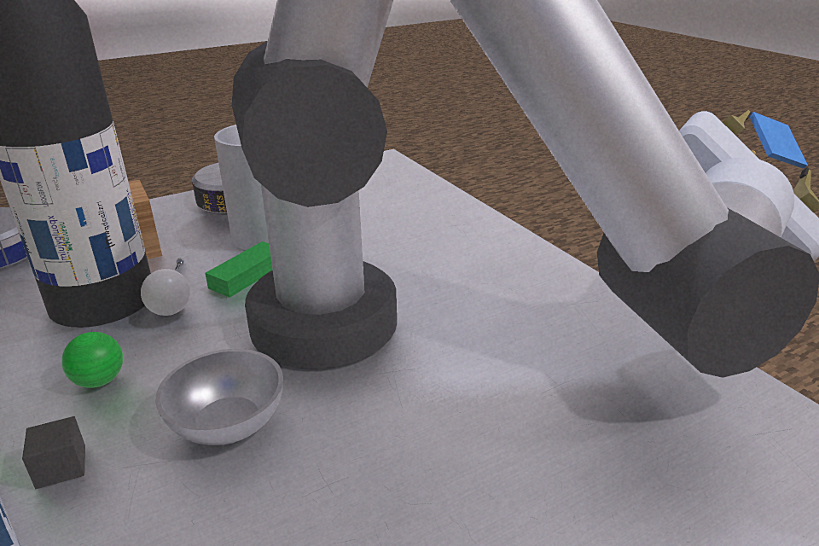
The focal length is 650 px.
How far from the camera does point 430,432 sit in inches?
16.84

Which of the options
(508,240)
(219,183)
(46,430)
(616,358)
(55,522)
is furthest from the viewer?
(219,183)

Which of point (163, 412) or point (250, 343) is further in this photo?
point (250, 343)

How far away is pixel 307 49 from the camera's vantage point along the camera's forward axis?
15.60 inches

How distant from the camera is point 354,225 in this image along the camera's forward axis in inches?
18.61

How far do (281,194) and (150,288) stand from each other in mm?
182

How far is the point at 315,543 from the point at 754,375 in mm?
332

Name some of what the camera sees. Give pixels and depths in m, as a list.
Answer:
- block (54, 452): 0.384 m
- ball (165, 292): 0.529 m

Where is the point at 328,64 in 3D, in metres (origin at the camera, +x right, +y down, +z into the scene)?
(-0.048, -0.125, 0.392)

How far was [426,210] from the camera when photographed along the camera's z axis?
72.8 centimetres

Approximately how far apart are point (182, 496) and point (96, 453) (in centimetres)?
7.4

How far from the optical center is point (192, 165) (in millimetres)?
2721

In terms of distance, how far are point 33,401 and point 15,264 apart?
228mm

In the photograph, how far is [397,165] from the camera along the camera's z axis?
85.0cm

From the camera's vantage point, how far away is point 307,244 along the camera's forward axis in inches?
18.02

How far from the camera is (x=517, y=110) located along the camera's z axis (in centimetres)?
334.2

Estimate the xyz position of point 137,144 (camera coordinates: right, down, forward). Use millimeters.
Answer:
(-1236, -584, 2966)

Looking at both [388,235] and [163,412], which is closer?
[163,412]
